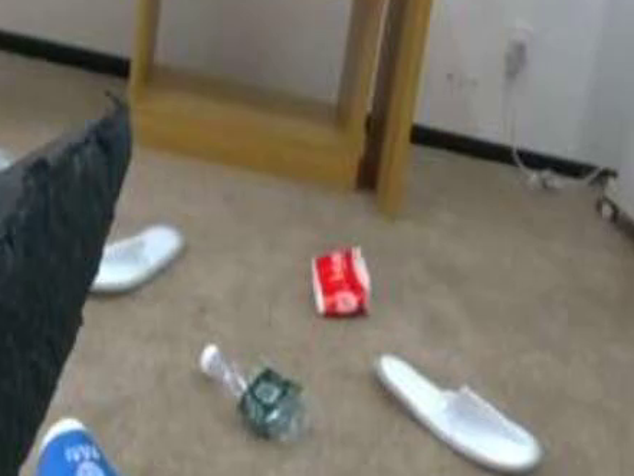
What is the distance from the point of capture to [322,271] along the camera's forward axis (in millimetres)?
1339

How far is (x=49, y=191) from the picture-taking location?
8.8 cm

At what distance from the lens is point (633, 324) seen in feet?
4.990

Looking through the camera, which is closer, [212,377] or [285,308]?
[212,377]

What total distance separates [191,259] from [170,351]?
265 mm

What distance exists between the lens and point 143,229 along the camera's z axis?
54.10 inches

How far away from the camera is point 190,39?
2176 millimetres

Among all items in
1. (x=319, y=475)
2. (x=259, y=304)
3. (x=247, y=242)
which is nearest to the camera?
(x=319, y=475)

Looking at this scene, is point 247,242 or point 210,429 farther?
point 247,242

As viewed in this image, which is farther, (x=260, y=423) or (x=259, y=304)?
(x=259, y=304)

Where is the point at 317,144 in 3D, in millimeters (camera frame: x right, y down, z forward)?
(1, -184, 1776)

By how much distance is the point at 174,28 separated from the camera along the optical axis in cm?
216.3

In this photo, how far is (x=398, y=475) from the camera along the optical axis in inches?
37.70

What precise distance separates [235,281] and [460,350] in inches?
16.61

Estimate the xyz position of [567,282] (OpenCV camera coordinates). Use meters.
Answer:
(0.599, 0.079, 1.634)

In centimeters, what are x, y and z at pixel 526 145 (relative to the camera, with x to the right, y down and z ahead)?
(73.6, -24.3, 237.0)

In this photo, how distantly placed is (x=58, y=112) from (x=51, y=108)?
0.080ft

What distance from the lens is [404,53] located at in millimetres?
1646

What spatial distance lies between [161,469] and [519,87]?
70.35 inches

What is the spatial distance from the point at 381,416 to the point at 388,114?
2.665 ft

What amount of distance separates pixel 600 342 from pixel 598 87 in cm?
115.9

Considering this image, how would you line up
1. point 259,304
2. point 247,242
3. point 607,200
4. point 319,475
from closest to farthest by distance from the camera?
point 319,475 < point 259,304 < point 247,242 < point 607,200

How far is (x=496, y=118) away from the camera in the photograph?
7.657ft
